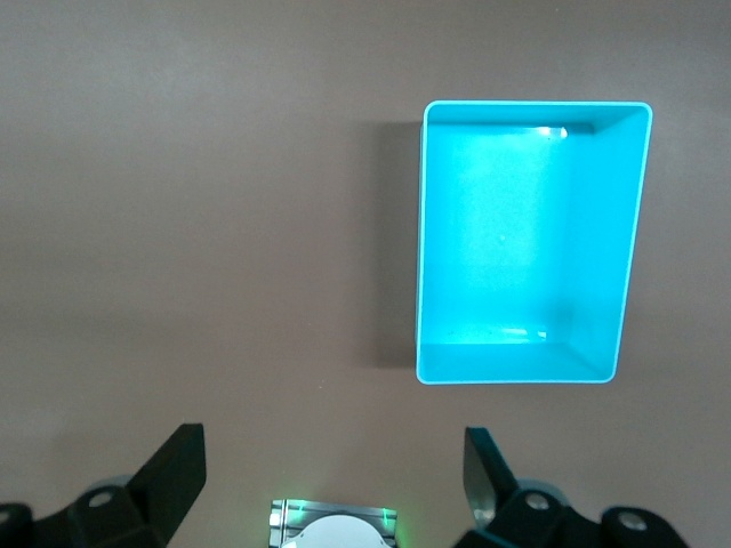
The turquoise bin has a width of 24.9cm.
